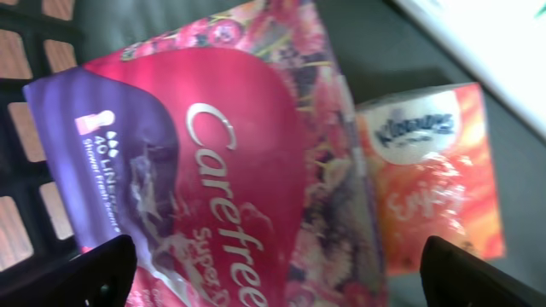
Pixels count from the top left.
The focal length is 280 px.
1. Tell which is farther away: point (52, 49) or point (81, 184).
point (52, 49)
2. Tell me: point (236, 227) or point (46, 213), which is nearer the camera?
point (236, 227)
3. Along the viewing direction, how far away is point (92, 108) in inches? A rough figure will do. Just the number.
4
4. Depth of point (216, 274) from the viewer in inches? A rough figure will do. Just the number.
4
5. For this image, determine the depth of point (199, 118). I need it in inches. A rough figure will do. Just the number.
4
